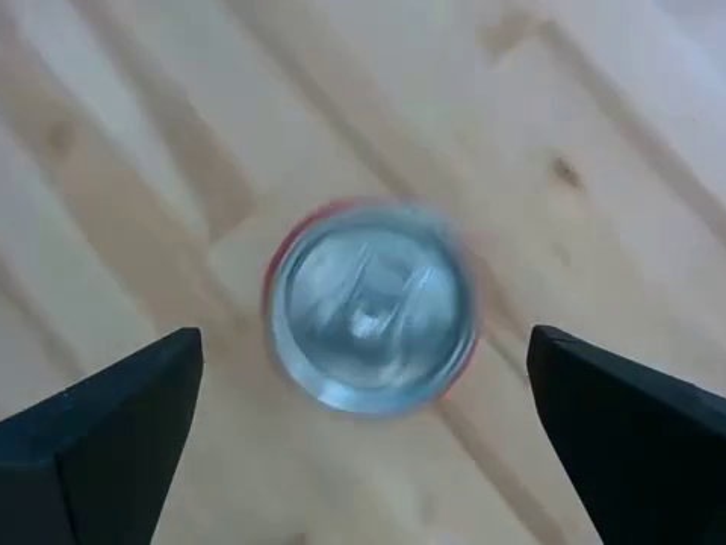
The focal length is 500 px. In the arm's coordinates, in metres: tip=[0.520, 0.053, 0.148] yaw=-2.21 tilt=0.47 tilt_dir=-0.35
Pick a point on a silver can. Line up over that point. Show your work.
Silver can: pixel (368, 292)
Where the gripper would land: (377, 352)
Offset right in the image: about -0.002 m
Offset up in the image: about 0.016 m
Image right, in the arm's axes = (cos(yaw), sin(yaw)) = (cos(-2.21), sin(-2.21)) = (-0.597, -0.803)
Image up, in the arm's axes = (-sin(yaw), cos(yaw)) = (0.803, -0.597)
Move = offset right * image right + offset up * image up = -0.002 * (-0.597, -0.803) + 0.016 * (0.803, -0.597) = (0.014, -0.008) m
New position = tip + move = (0.520, 0.053) + (0.014, -0.008) = (0.534, 0.045) m
Distance to move = sqrt(0.014^2 + (-0.008)^2) = 0.016 m
Lined up before the move (within 0.02 m)? 0.016 < 0.02, so yes
